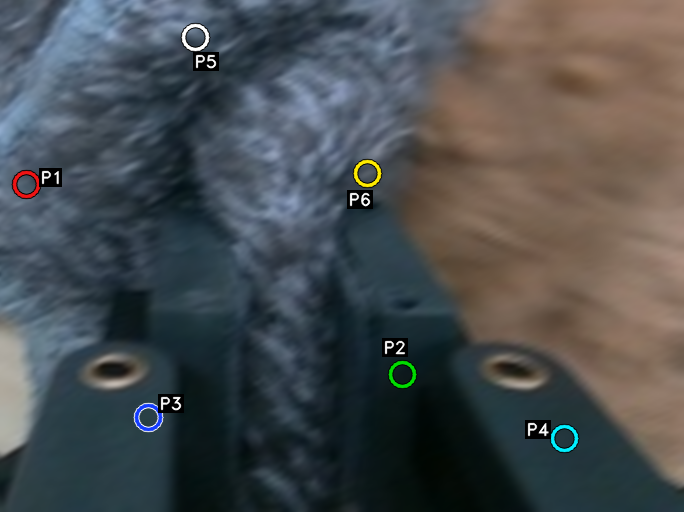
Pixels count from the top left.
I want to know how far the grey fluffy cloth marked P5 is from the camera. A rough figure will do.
around 0.08 m
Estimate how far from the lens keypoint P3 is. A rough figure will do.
around 0.06 m
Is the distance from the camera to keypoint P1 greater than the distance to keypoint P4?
yes
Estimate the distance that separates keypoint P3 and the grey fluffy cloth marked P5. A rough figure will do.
around 0.04 m
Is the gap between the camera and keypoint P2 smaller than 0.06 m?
no
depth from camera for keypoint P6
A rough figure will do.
around 0.09 m
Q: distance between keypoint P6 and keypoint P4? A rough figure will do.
around 0.04 m
